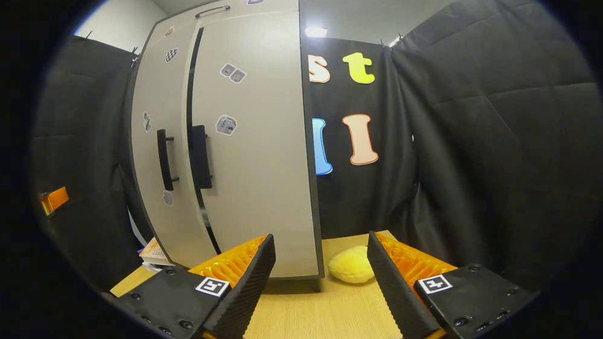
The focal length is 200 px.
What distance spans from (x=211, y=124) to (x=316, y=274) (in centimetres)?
49.0

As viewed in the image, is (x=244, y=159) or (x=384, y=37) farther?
(x=384, y=37)

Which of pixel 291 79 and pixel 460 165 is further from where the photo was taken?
pixel 460 165

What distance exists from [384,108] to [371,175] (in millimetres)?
454

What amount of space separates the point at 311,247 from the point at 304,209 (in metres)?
0.118

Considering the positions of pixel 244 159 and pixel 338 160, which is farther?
pixel 338 160

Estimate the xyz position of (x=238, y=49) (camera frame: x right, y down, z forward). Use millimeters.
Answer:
(-138, -276, 307)

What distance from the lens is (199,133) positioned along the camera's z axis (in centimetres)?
30.1

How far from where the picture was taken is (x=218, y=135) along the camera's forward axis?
339 millimetres

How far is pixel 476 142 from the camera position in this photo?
0.484 meters

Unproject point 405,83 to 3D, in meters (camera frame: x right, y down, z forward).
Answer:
(0.597, -0.557, 0.884)

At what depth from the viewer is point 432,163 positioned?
763 mm

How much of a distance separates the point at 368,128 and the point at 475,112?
57.4 centimetres

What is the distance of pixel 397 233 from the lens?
954 mm

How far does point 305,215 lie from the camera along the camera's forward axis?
40.5 cm

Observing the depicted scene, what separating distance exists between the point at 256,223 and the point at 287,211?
75 mm

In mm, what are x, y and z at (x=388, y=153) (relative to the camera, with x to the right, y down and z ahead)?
(471, -95, 956)

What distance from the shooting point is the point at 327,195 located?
36.39 inches

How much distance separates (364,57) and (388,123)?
20.43 inches

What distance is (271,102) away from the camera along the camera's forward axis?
1.122 feet

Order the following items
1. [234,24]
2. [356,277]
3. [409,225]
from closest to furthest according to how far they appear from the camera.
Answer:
[234,24], [356,277], [409,225]

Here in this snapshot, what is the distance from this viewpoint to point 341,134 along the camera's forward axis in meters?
0.930

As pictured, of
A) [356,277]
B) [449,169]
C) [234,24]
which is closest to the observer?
[234,24]
